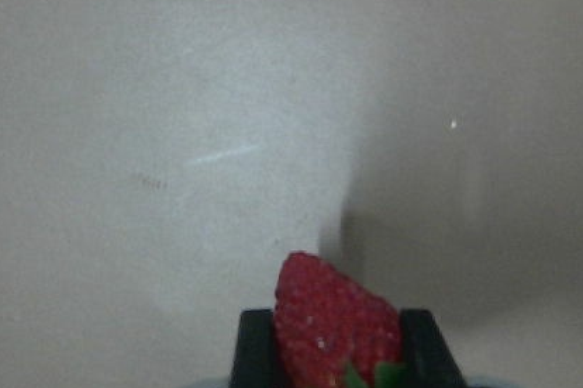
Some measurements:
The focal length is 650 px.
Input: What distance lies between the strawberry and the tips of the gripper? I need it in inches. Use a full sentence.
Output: The straight-line distance between the gripper tips and the strawberry is 1.3 inches.
